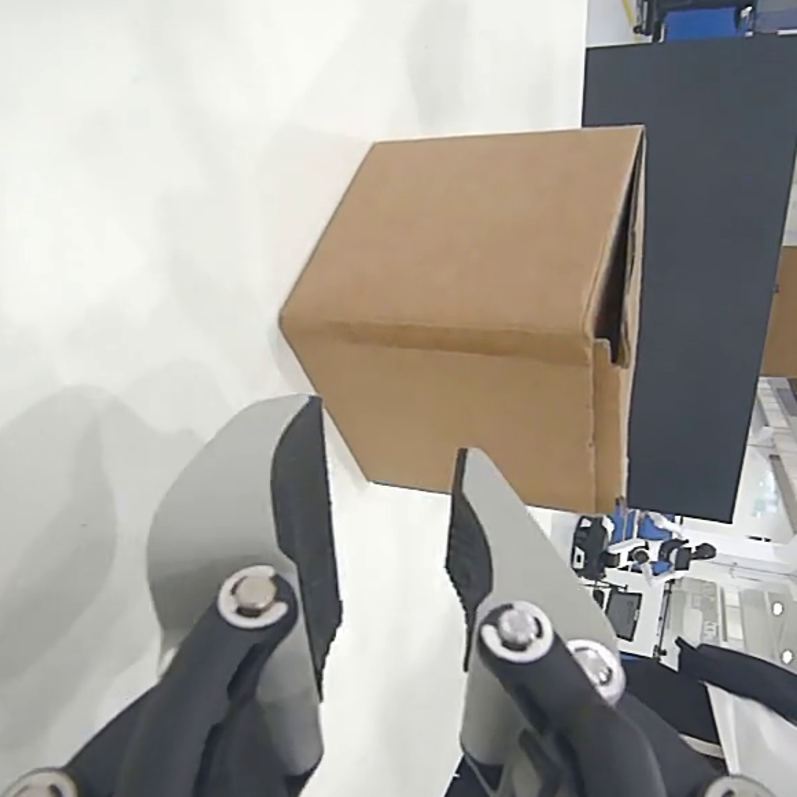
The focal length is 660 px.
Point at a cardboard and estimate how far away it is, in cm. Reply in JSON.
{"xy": [464, 305], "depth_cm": 15.5}
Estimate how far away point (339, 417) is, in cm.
19.9
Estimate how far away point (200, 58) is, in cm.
13.6
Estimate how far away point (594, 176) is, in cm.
16.3
